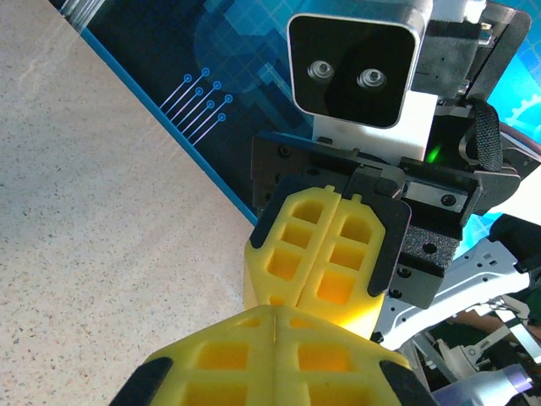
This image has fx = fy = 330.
depth at pixel <262, 258>: 115 mm
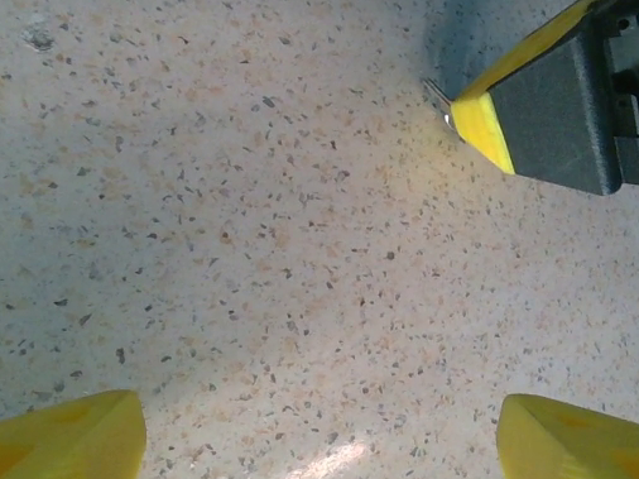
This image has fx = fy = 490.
depth at pixel <580, 123>: 160 mm
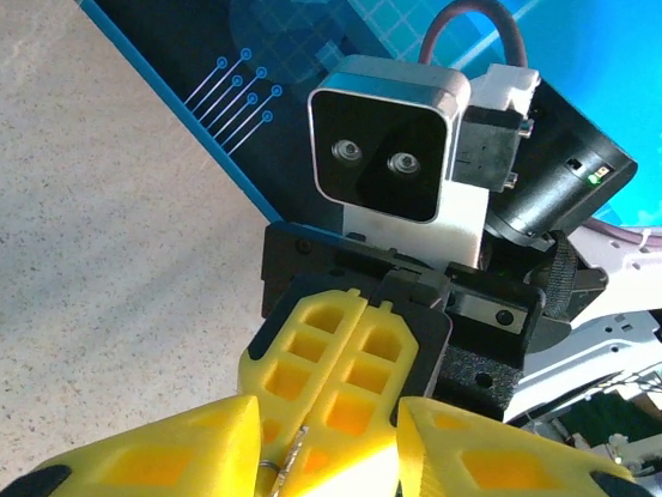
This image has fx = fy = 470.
depth at pixel <79, 274>: 398 mm
